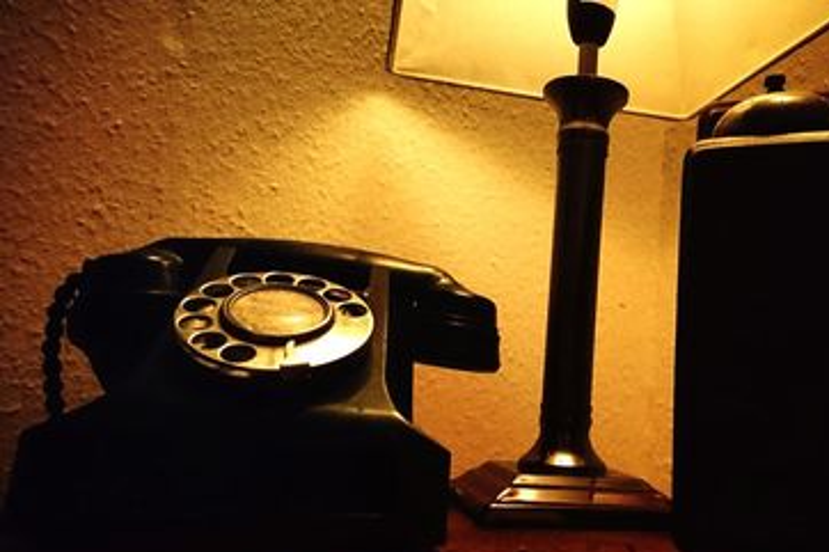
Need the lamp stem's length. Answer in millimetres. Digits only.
213
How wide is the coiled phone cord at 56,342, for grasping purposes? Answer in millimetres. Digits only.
9
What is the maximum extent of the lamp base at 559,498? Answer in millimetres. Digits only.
108
